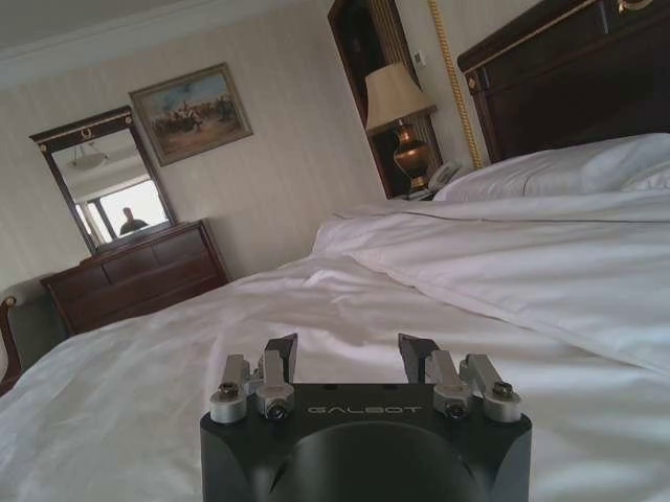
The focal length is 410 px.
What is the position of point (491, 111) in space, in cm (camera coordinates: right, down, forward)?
(74.6, -66.2, 189.0)

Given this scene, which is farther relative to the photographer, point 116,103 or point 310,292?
point 116,103

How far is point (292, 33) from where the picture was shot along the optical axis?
11.245ft

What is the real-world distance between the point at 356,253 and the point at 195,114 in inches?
107.30

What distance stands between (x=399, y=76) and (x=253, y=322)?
1.829m

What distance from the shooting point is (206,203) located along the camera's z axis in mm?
3436

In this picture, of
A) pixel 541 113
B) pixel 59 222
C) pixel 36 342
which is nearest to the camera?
pixel 541 113

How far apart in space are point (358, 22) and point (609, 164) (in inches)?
111.57

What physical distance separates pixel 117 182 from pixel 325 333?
3.055m

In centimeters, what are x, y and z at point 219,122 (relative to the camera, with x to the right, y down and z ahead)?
(-91.7, -108.4, 337.5)

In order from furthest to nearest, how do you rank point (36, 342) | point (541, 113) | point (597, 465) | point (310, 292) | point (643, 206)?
point (36, 342) > point (541, 113) > point (310, 292) > point (643, 206) > point (597, 465)

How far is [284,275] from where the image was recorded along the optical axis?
4.763 ft

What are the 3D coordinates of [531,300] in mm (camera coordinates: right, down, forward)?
(246, 57, 501)

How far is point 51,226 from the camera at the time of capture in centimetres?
318.9

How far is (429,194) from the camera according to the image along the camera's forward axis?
2.125 metres

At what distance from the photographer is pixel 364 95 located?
3.500 meters

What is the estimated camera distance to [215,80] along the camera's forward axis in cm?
332.8

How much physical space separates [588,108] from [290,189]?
249.5cm

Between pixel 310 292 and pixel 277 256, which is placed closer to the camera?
pixel 310 292

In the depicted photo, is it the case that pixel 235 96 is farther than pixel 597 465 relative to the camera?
Yes

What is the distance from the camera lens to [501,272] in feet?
1.888

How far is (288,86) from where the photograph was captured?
3.470 m

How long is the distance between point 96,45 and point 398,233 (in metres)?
3.290
